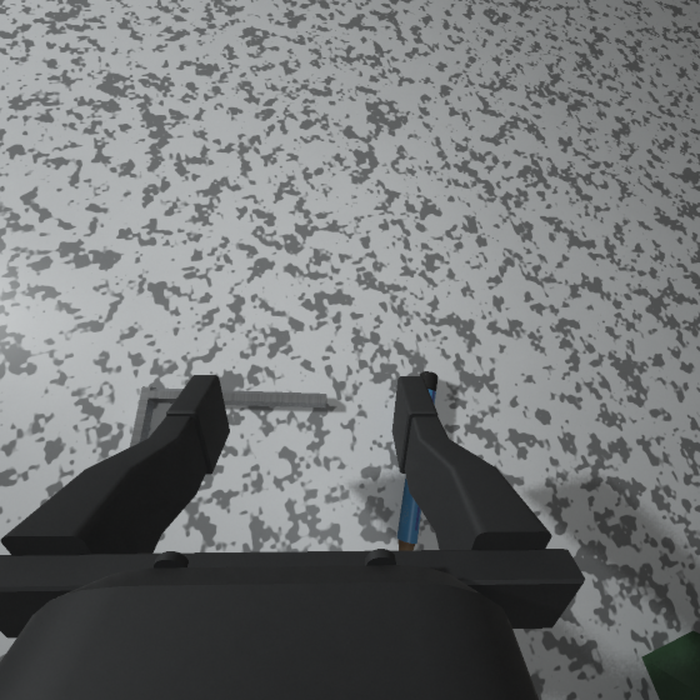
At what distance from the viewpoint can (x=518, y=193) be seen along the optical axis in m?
0.211

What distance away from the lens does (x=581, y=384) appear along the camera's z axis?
6.92 inches

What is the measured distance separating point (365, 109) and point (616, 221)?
0.182m

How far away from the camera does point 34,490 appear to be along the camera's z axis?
0.133m

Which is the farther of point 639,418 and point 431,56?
point 431,56

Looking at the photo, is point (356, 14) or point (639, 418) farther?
point (356, 14)

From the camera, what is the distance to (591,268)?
20.0 centimetres

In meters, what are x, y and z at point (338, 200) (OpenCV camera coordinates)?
(-0.007, -0.088, 0.192)

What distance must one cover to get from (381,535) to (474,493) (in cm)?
9.2

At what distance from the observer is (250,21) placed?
0.749 ft

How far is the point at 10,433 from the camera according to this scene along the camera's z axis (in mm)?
138

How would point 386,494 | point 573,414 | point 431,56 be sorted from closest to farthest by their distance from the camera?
point 386,494, point 573,414, point 431,56

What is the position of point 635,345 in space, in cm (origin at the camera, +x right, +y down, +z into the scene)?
(16.4, -0.3, 18.7)

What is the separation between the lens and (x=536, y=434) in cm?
16.5

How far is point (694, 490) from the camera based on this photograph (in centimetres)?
16.6

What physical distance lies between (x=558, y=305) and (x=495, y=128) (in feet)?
0.443

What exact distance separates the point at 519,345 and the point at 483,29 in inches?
10.36
